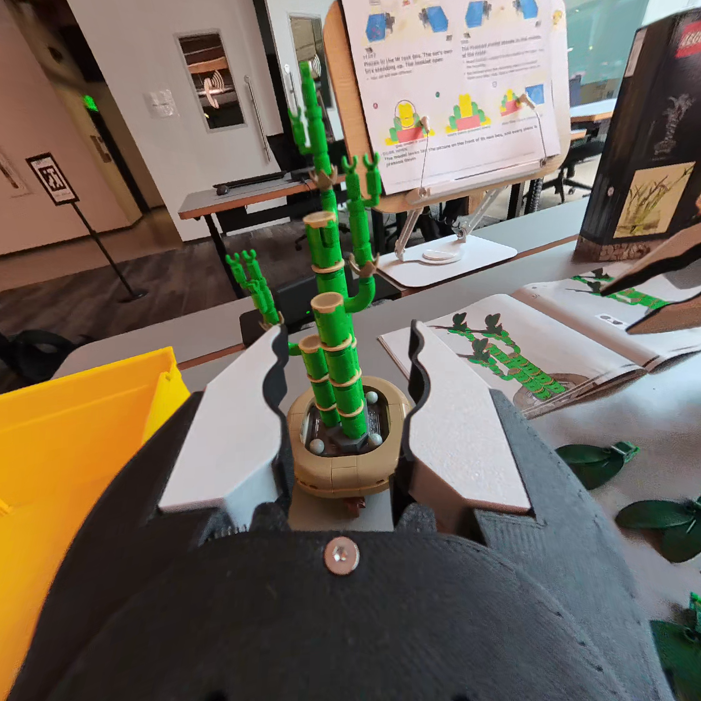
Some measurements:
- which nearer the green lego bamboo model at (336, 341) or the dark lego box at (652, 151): The green lego bamboo model.
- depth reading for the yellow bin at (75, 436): 24 centimeters.
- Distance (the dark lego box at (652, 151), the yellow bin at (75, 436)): 69 centimeters.
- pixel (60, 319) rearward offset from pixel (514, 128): 216 centimeters.
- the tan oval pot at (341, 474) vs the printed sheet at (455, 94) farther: The printed sheet.
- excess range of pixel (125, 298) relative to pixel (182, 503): 263 centimeters.
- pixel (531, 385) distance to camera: 28 centimeters.
